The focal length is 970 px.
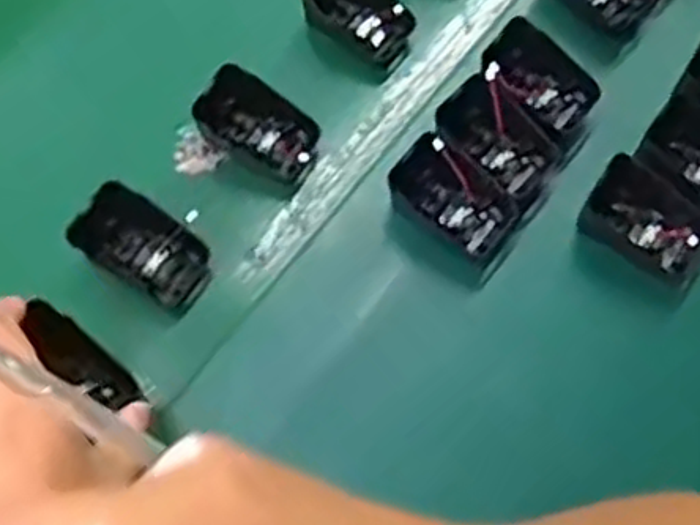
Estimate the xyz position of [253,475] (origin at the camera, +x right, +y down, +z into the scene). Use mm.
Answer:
(-21, 47, 222)

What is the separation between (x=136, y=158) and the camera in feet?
2.348

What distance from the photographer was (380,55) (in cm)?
59.5

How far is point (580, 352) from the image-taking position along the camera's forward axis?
1.111m

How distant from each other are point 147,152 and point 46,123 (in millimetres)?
71

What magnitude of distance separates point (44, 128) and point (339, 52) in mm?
229

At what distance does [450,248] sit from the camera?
538 mm

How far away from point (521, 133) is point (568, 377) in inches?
25.14

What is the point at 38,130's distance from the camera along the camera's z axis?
69.3 cm

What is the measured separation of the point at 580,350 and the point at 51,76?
0.676 meters

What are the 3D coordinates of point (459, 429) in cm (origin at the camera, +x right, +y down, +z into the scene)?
(13.7, 20.6, 120.8)

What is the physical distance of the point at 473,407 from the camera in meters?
1.185

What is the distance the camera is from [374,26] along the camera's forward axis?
59.8cm

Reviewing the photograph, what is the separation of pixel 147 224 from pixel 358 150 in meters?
0.132

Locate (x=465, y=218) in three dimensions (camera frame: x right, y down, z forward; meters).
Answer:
(0.066, -0.025, 0.542)

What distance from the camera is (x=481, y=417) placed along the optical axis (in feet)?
3.909

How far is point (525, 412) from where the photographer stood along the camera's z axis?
1.169m
